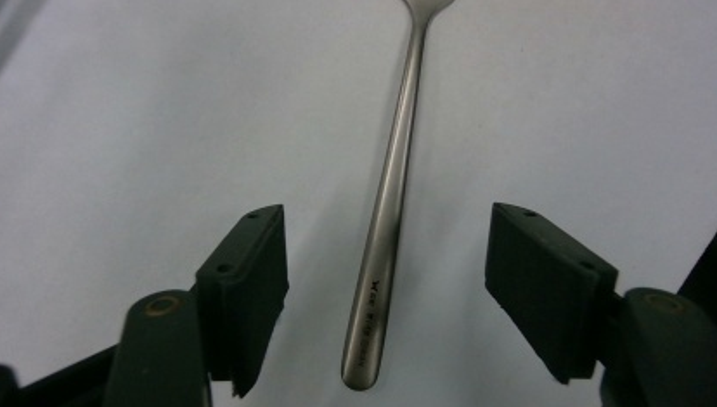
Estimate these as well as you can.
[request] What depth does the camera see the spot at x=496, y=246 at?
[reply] 96mm
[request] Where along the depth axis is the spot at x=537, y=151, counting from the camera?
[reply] 131mm
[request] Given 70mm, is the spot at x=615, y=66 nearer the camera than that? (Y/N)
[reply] N
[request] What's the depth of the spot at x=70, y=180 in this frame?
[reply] 132mm
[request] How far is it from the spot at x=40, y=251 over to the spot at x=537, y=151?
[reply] 178mm
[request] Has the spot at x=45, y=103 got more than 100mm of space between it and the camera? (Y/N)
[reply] Y
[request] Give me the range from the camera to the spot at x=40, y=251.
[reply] 131mm
